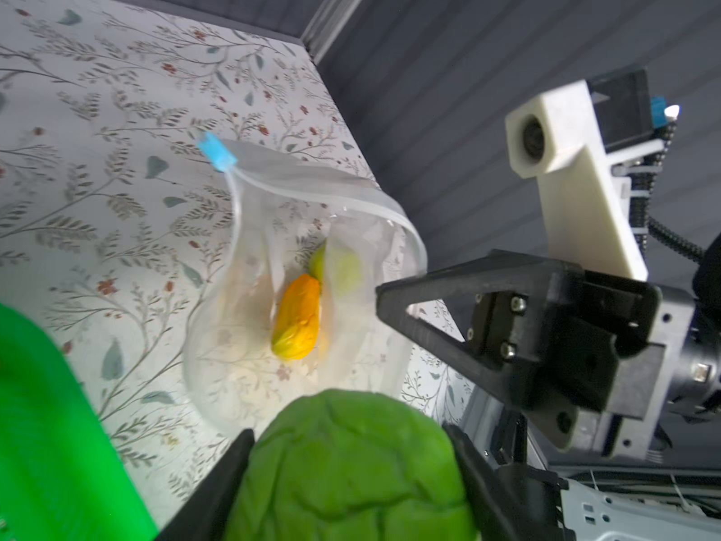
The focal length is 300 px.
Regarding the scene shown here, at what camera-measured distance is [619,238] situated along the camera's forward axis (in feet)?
0.443

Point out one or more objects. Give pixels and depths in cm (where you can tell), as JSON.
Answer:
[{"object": "green toy cabbage", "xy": [349, 478], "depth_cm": 6.5}, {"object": "zip-top bag", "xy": [242, 290]}, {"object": "zipper strip", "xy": [326, 199]}]

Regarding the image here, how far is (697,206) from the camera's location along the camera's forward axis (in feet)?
1.425

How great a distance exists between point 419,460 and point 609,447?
99 mm

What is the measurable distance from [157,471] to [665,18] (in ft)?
2.343

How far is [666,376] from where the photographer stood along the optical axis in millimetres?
114

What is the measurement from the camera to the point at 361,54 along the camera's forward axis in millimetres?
614

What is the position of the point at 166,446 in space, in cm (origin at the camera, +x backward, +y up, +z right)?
(-24.0, -13.4, -15.9)

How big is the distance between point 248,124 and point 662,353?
1.524 feet

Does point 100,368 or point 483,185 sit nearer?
point 100,368

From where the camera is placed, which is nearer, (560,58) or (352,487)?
(352,487)

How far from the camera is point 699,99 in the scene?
402mm

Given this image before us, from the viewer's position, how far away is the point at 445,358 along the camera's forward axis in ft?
0.499

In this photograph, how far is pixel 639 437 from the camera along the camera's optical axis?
0.118m

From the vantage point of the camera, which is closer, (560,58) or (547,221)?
(547,221)

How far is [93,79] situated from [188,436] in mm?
343

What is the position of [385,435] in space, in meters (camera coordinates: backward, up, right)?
(-0.073, -0.037, 0.006)

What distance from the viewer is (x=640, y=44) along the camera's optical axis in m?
0.412
